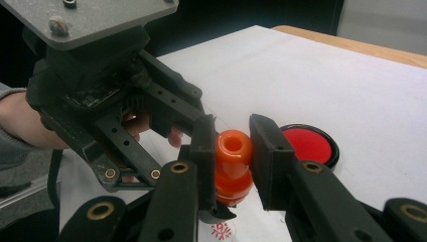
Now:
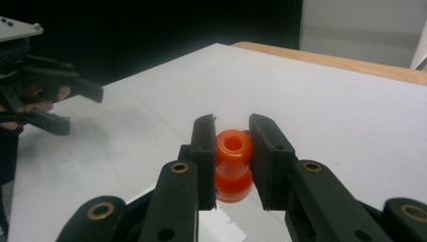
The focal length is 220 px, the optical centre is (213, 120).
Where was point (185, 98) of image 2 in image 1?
[226, 82]
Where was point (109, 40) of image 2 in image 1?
hidden
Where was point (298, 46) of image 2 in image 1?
[336, 32]
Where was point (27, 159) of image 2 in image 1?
hidden
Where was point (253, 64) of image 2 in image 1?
[297, 50]
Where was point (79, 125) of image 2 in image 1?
hidden
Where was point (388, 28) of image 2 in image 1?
out of view
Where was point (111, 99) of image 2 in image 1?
hidden
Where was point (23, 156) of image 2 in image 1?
hidden
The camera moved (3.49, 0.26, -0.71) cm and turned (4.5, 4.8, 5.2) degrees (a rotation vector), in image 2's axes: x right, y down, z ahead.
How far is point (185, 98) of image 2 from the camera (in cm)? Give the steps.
Same point in image 1: (226, 82)
Lens distortion: small
Corrected for the turn = (226, 82) rotated by (-4.5, -4.8, -5.2) degrees = (205, 99)
Shift in x = 205 - 185 = 20 px
Pixels from centre = 205 - 213 = -8 px
Depth = (focal length × move right - pixels from centre × move ahead) / shift = (220 × 3.49 - (-8) × (-0.71)) / 20 = (767.8 - 5.68) / 20 = 762.12 / 20 = 38.1 cm
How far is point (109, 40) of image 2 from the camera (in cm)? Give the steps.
Same point in image 1: hidden, so can't triangulate
Estimated depth ≈ 58.9 cm
